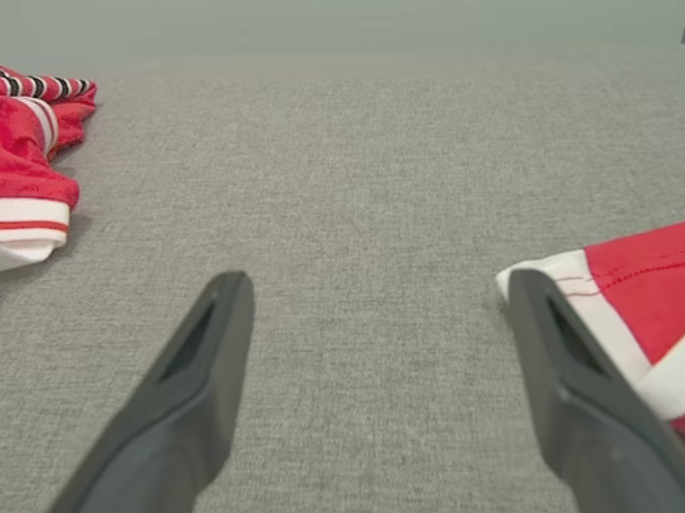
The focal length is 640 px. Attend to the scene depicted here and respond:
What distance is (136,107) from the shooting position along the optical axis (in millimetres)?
371

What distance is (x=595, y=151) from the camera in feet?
0.938

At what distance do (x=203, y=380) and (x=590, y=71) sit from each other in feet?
1.132

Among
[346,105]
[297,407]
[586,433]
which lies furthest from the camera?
[346,105]

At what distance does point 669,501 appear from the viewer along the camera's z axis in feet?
0.209

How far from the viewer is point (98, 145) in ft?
1.100

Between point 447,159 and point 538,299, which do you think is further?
point 447,159

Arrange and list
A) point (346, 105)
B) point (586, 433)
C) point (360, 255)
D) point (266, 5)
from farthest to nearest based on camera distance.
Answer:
point (266, 5), point (346, 105), point (360, 255), point (586, 433)

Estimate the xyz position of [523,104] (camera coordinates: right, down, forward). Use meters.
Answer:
(0.094, -0.080, 0.330)

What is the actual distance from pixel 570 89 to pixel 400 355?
20.9cm

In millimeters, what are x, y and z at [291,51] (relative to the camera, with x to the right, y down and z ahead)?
(-58, -226, 706)

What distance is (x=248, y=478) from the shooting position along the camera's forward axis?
0.185 meters

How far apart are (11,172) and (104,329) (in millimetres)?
82

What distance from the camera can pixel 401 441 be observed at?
0.614 feet

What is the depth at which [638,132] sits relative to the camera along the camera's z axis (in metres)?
0.295

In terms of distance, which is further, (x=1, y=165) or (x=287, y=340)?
(x=1, y=165)

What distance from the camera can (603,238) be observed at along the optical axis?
23.8 centimetres

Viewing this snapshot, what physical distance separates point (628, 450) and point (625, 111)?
285mm

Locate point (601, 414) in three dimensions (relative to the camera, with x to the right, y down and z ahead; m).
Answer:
(0.030, 0.018, 0.075)

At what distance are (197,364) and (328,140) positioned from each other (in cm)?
23.9

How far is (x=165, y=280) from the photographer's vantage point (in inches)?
9.61

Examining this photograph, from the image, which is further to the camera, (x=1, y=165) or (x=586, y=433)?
(x=1, y=165)

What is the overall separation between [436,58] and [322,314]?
233mm
